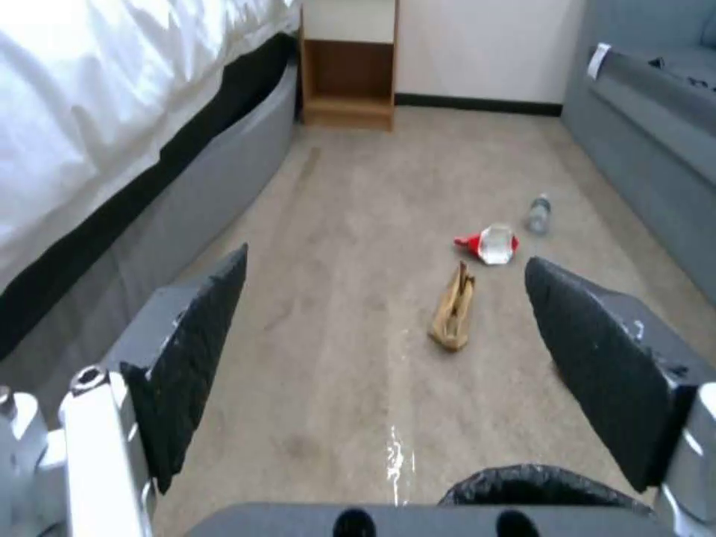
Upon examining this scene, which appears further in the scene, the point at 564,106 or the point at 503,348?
the point at 564,106

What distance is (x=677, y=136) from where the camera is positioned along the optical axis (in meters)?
0.962

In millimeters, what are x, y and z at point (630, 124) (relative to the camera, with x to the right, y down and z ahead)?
(883, -348, 1174)

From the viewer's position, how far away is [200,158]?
89.8 centimetres

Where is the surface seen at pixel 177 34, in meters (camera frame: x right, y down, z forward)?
(-0.333, -0.321, 0.661)

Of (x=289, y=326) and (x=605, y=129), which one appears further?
(x=605, y=129)

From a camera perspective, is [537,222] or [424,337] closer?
[424,337]

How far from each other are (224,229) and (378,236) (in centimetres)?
43.7

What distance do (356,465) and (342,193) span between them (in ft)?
2.473

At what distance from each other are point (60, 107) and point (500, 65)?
1.768 m

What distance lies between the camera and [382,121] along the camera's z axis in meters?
1.608

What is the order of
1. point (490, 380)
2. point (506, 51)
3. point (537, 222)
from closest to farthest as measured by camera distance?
point (490, 380) → point (537, 222) → point (506, 51)

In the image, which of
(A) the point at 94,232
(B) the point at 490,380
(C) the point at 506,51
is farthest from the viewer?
(C) the point at 506,51

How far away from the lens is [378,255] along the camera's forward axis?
38.33 inches

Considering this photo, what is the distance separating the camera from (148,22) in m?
0.593

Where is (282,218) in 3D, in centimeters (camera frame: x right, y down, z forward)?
(-22.8, -10.9, 108.6)

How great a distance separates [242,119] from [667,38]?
5.438ft

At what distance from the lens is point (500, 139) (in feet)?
5.149

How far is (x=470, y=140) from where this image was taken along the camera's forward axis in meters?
1.562

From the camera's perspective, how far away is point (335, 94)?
172.6 centimetres

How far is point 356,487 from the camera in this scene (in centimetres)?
56.0

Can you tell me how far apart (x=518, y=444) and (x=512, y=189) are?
811 millimetres

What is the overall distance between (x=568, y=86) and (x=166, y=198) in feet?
5.711
